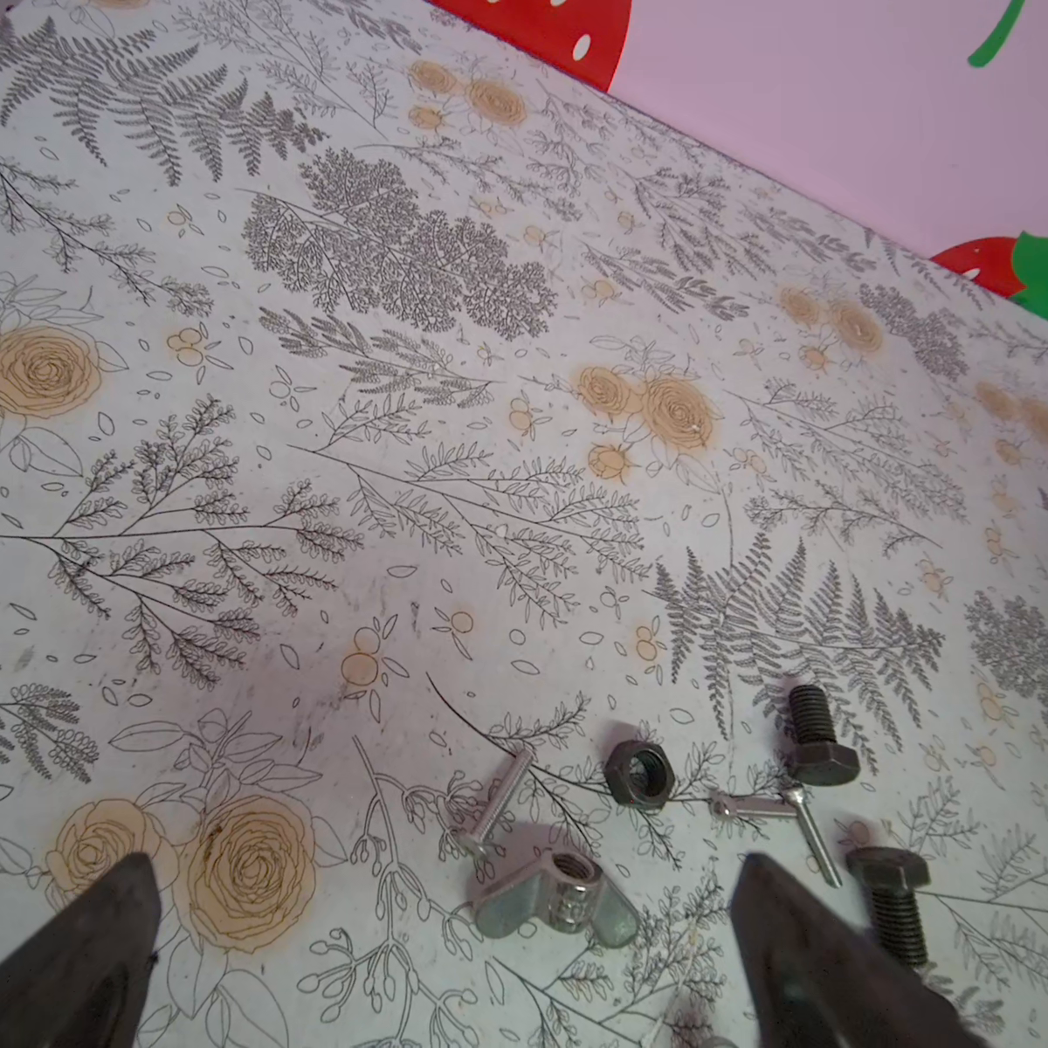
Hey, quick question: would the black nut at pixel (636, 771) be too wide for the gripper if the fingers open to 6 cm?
no
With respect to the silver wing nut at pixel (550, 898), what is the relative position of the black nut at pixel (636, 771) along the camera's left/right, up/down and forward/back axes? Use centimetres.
right by 3.7 cm; up by 2.4 cm; forward by 3.3 cm
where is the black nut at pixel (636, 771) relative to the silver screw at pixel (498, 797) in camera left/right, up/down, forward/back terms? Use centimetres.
right by 5.1 cm; up by 0.3 cm; forward by 1.4 cm
